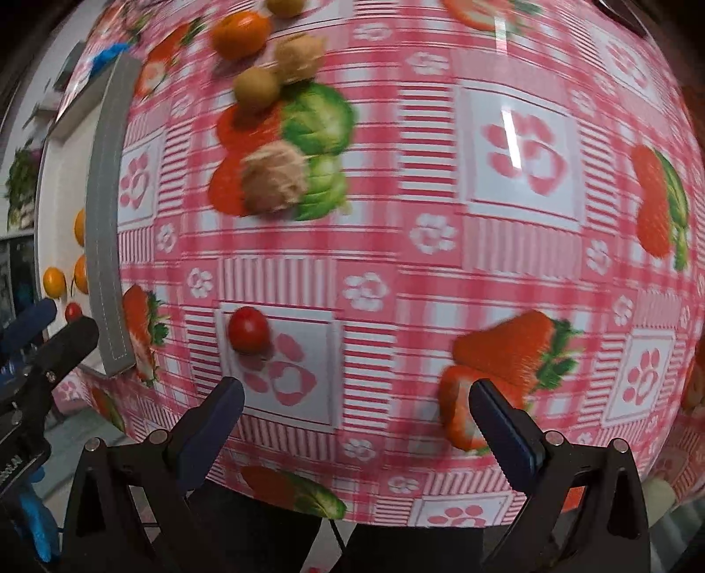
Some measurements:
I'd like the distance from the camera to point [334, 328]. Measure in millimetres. approx. 124 millimetres
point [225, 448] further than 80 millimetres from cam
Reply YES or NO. YES
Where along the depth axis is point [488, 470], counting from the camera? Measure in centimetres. approx. 12.6 centimetres
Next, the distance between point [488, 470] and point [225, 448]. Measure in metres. approx. 0.174 metres
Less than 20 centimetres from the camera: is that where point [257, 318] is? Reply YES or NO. YES
